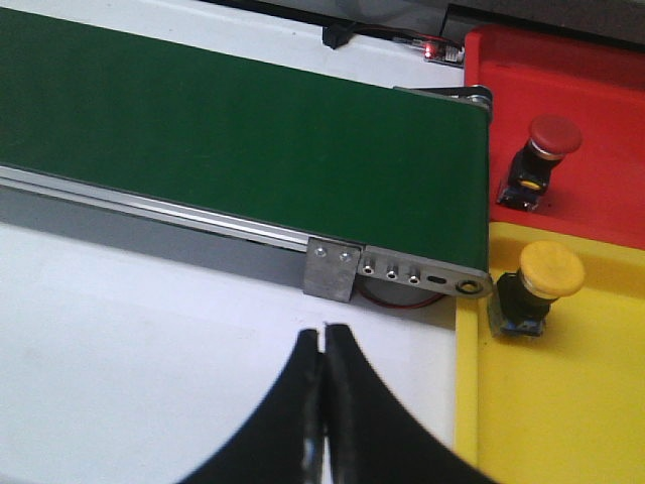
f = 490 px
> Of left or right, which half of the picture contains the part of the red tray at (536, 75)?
Right
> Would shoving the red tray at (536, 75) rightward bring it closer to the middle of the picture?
No
